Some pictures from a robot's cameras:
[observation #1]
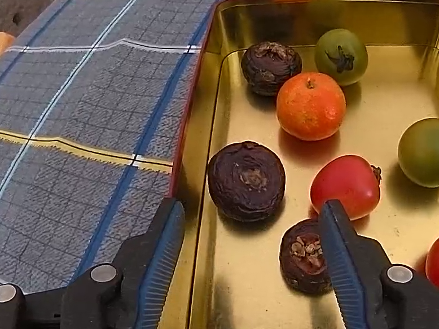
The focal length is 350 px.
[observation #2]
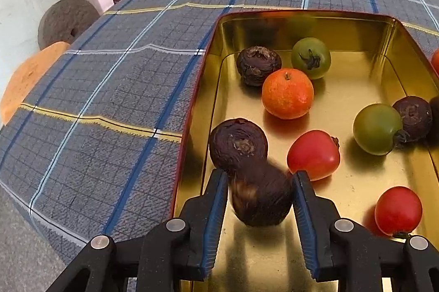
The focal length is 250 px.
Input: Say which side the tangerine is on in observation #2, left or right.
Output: right
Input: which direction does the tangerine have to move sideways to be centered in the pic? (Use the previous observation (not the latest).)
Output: left
